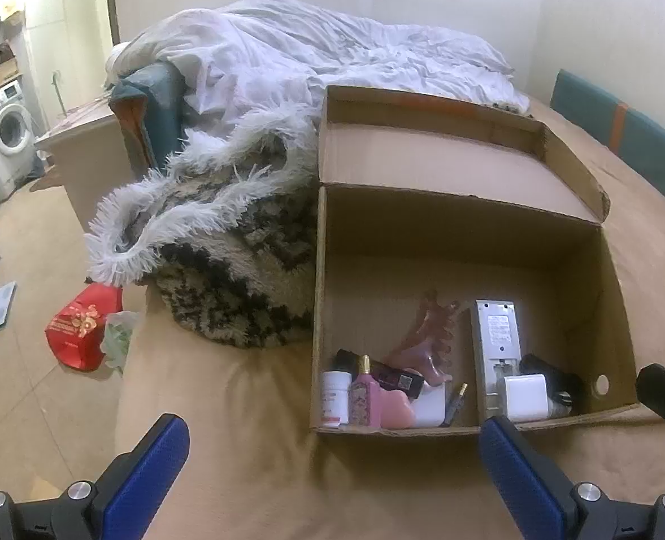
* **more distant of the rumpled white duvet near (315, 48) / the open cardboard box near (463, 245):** The rumpled white duvet.
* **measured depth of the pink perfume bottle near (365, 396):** 265 mm.
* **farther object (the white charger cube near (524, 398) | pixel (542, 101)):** Pixel (542, 101).
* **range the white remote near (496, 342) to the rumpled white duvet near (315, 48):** 1309 mm.
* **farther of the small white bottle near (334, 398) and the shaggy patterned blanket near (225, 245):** The shaggy patterned blanket.
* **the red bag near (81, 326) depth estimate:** 785 mm.
